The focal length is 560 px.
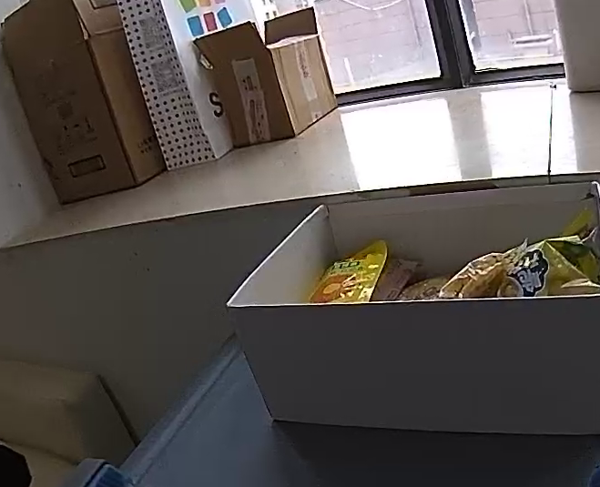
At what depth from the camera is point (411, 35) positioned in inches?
41.10

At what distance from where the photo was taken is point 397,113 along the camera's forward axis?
0.91 meters

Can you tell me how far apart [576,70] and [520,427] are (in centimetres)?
61.5

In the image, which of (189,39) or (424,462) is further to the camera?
(189,39)

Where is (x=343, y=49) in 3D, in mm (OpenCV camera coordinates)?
(84, -404, 1115)

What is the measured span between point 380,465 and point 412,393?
0.200ft

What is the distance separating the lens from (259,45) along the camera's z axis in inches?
34.90

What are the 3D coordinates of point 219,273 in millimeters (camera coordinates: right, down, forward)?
(-102, 37, 710)

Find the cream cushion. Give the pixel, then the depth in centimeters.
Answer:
[25,407], 95.3 centimeters

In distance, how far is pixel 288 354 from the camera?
0.44 m

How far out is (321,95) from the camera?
105.9 cm

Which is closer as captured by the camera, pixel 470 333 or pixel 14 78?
pixel 470 333

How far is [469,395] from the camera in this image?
38.2cm

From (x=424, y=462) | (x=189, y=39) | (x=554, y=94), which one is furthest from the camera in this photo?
(x=189, y=39)

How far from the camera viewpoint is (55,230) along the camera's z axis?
88.0 cm

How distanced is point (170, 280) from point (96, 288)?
0.16m

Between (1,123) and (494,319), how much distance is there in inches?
38.27

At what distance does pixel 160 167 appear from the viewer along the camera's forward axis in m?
1.00
